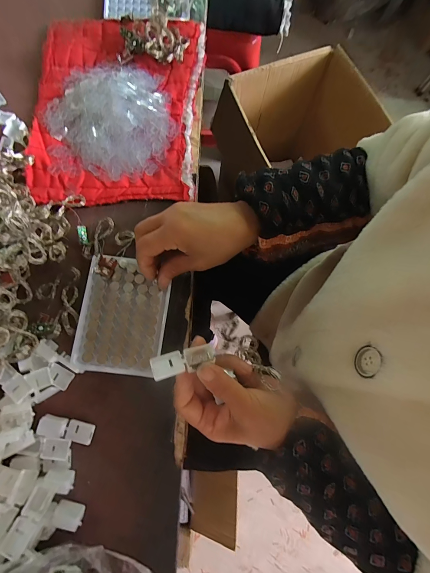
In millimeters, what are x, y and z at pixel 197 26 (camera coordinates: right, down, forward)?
(-27, -396, 431)

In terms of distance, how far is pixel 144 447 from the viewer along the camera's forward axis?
28.1 centimetres

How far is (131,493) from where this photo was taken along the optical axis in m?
0.264

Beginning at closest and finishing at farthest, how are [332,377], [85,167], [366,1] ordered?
[332,377] < [85,167] < [366,1]

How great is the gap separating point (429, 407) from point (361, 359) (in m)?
0.053

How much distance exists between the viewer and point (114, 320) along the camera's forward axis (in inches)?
11.83

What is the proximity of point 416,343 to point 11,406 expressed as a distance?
0.347 metres

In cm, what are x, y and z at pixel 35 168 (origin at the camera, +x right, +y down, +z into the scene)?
(-23.2, -15.1, 34.9)

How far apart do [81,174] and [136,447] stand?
33.8 centimetres

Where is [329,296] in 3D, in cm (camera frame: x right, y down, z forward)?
(10.7, 1.0, 25.5)

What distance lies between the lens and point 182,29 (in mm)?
425

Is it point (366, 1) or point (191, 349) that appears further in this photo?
point (366, 1)

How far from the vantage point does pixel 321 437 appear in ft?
0.784

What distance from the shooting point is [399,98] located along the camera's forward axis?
138.2 centimetres

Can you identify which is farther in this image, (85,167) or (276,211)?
(85,167)

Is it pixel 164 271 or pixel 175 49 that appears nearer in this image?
pixel 164 271

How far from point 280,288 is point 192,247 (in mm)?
230

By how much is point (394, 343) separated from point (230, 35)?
0.953 m

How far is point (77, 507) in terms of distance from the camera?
25.4cm

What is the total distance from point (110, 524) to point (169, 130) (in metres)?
0.467

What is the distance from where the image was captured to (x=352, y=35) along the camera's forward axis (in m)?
1.458

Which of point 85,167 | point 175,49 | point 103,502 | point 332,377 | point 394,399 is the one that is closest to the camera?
point 394,399

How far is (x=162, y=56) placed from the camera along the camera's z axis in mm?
407
